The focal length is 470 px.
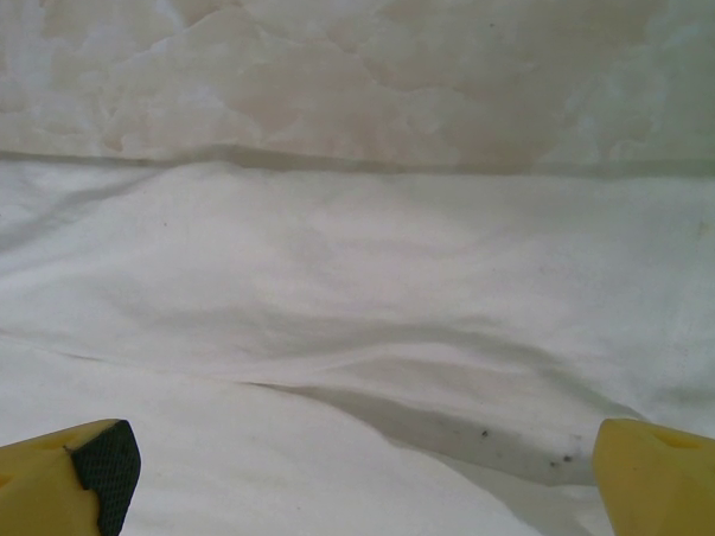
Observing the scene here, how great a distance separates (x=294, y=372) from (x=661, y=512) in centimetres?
16.6

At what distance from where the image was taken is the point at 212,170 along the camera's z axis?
0.760 feet

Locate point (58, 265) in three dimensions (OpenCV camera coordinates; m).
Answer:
(-0.160, -0.002, 0.249)

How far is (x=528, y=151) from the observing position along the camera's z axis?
204 mm

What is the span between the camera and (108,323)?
0.791ft

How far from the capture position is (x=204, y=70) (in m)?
0.240

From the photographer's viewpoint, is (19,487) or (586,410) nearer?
(19,487)

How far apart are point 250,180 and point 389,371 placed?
4.41 inches

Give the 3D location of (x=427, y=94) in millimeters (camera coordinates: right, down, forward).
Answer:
(32, -80, 215)

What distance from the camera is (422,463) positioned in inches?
8.09

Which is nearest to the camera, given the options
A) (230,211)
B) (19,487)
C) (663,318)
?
(19,487)

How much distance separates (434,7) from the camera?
0.710 feet

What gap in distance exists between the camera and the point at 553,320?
0.649 ft

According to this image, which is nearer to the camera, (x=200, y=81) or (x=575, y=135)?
(x=575, y=135)

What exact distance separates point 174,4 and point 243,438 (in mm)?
226

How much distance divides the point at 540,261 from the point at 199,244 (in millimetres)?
160

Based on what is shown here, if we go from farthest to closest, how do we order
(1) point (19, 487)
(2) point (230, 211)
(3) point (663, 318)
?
(2) point (230, 211), (3) point (663, 318), (1) point (19, 487)

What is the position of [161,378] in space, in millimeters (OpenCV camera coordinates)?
(-98, 56, 234)

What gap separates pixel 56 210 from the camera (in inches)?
9.86

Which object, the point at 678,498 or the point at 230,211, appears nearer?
the point at 678,498

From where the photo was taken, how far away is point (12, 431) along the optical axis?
9.85 inches

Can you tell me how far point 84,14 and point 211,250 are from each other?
15.6cm

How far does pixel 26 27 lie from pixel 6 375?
0.195 m
